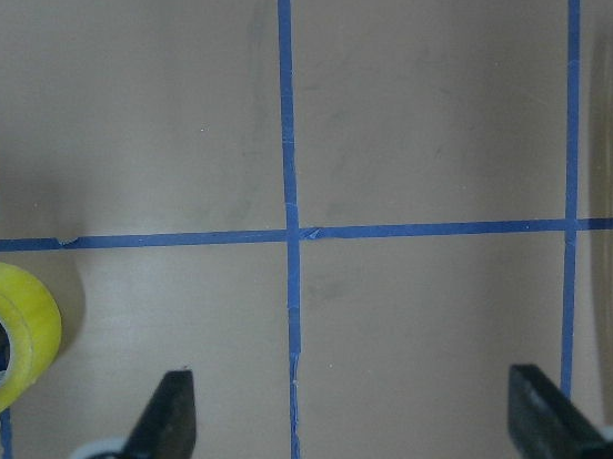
- Robot, how far forward along the gripper's axis is the tape at <0, 287> from your fingertips, in millimeters? Leave out the unit.
= 217
- How should I move, left or right, to get my gripper in line with the tape at <0, 287>?
= left
